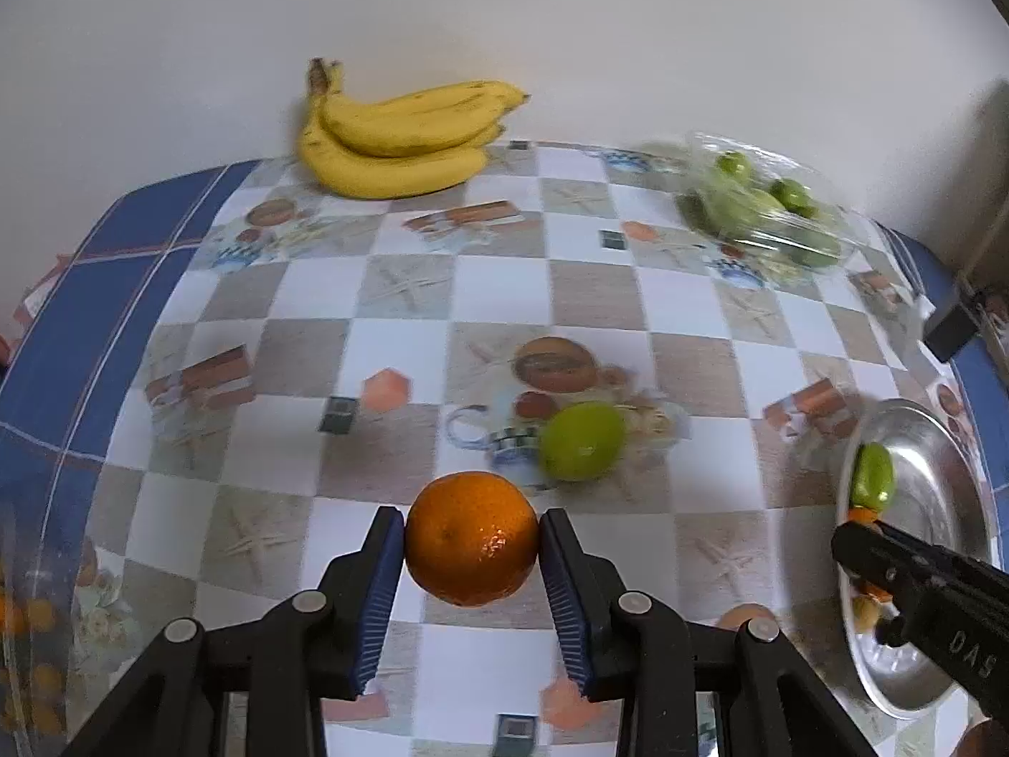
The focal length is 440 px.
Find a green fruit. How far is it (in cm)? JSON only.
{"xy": [584, 440], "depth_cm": 20.6}
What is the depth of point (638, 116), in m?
0.360
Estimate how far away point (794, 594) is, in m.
0.186
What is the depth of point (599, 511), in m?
0.221
